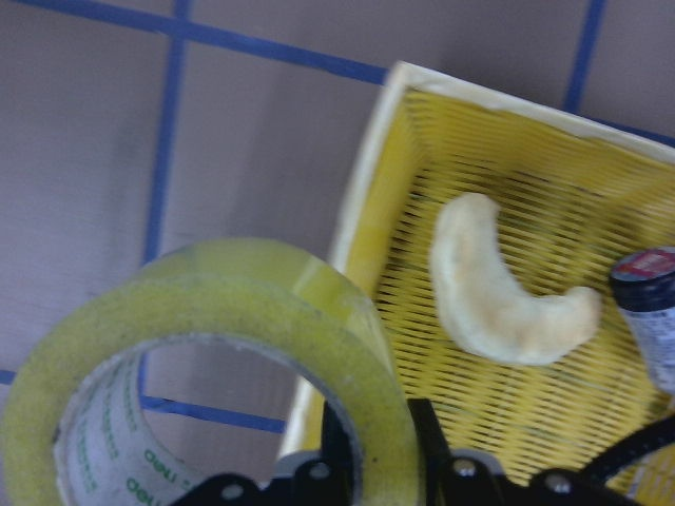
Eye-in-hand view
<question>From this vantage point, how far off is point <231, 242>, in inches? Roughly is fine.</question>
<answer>6 inches.</answer>
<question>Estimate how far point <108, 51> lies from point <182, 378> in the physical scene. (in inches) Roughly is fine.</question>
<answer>8 inches.</answer>
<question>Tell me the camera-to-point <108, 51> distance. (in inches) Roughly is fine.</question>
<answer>11 inches.</answer>
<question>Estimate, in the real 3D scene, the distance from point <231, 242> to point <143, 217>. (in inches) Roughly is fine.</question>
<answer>7 inches.</answer>
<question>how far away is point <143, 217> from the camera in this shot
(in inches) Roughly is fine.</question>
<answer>12 inches.</answer>
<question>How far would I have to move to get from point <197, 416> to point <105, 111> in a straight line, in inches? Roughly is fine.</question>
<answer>8 inches.</answer>
